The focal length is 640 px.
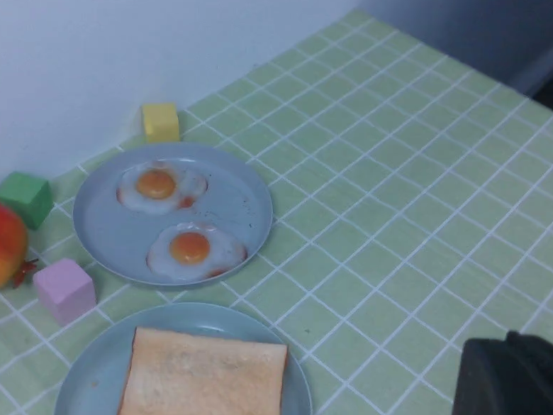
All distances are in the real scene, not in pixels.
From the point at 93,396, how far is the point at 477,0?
1.042 meters

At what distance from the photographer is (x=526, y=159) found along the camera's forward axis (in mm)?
726

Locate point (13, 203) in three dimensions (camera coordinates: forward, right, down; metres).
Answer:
(0.564, -0.234, -0.003)

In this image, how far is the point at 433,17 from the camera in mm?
1111

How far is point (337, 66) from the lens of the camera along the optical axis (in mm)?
817

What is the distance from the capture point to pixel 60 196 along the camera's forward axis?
2.021 feet

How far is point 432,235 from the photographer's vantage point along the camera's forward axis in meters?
0.631

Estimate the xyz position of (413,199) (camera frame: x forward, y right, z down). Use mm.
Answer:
(665, 141, -8)

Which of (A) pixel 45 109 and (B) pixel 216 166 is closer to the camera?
(A) pixel 45 109

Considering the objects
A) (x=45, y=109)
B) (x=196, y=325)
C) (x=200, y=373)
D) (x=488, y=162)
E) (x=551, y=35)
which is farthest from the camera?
(x=551, y=35)

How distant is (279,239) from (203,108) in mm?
211

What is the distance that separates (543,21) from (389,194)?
1.154m

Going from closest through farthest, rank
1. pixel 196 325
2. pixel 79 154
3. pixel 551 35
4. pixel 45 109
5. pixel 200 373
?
1. pixel 200 373
2. pixel 196 325
3. pixel 45 109
4. pixel 79 154
5. pixel 551 35

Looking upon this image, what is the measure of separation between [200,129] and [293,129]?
0.105 meters

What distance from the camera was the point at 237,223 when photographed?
24.09 inches

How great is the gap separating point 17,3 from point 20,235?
0.601 ft

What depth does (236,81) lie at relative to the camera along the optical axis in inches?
30.59

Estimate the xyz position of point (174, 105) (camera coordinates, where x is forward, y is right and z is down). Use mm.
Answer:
(675, -108, -108)

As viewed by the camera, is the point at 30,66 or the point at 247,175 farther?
the point at 247,175

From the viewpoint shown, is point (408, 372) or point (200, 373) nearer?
point (200, 373)

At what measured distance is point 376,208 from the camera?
0.650 meters

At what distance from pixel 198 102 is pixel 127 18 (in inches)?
6.40

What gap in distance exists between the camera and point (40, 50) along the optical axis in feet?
1.777
